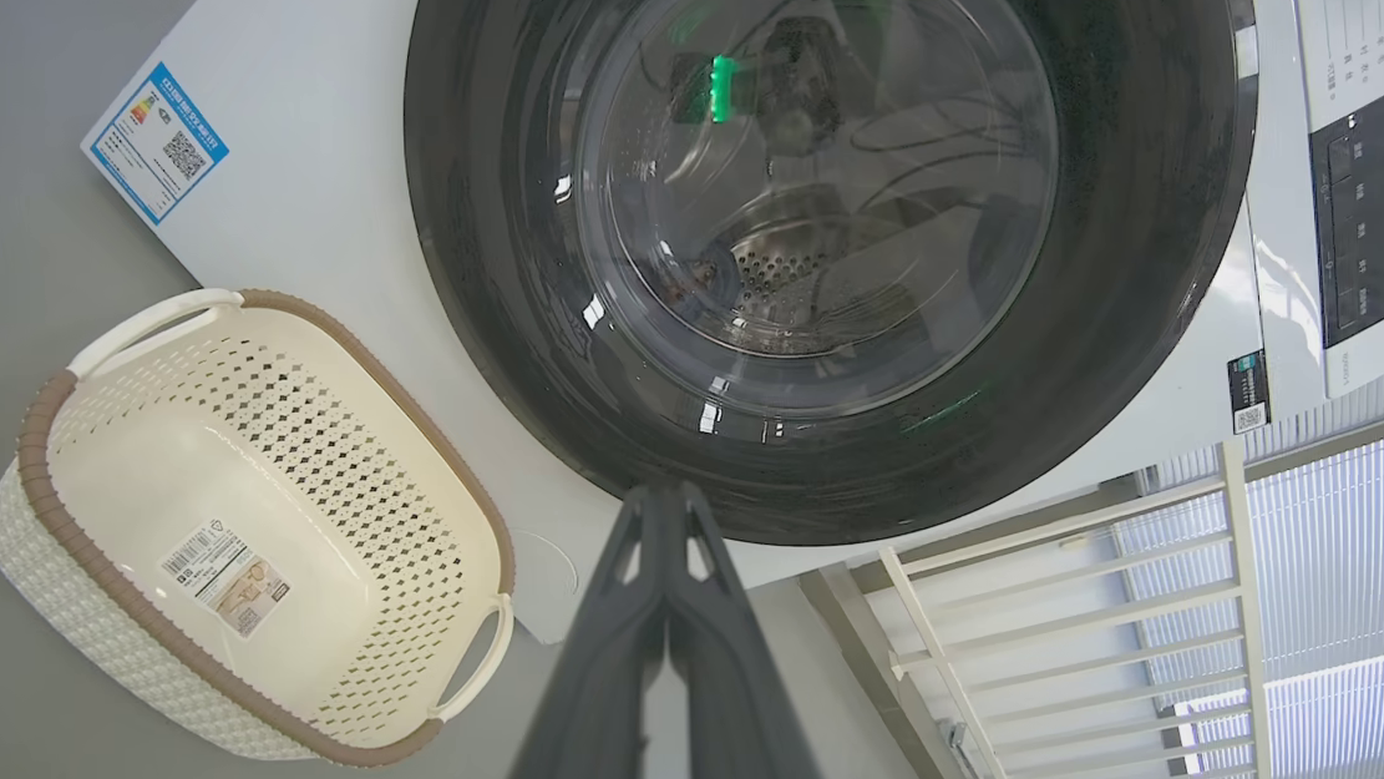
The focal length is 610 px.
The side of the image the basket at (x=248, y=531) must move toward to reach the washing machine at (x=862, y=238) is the right.
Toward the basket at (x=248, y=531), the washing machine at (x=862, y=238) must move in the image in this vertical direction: down.
